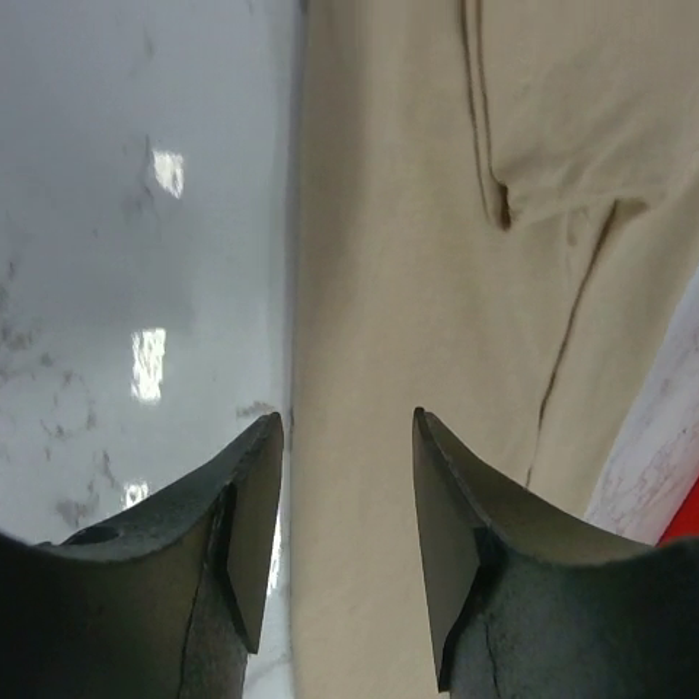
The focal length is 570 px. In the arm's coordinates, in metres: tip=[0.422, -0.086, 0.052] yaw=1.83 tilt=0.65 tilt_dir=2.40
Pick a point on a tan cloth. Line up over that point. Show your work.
Tan cloth: pixel (524, 168)
Where the gripper would land: (265, 346)
Gap right in the image ≈ 0.105 m
Gap up in the image ≈ 0.044 m
Image right, in the arm's axes = (cos(yaw), sin(yaw)) = (cos(1.83), sin(1.83)) = (-0.256, 0.967)
Image up, in the arm's axes = (-sin(yaw), cos(yaw)) = (-0.967, -0.256)
Move = gap right × image right + gap up × image up = 0.105 × (-0.256, 0.967) + 0.044 × (-0.967, -0.256) = (-0.069, 0.090) m
Goal = tip + move = (0.422, -0.086) + (-0.069, 0.090) = (0.353, 0.004) m
Length of the move = √((-0.069)² + 0.090²) = 0.113 m
Lined up already (within 0.02 m)? 0.113 ≥ 0.02, so no
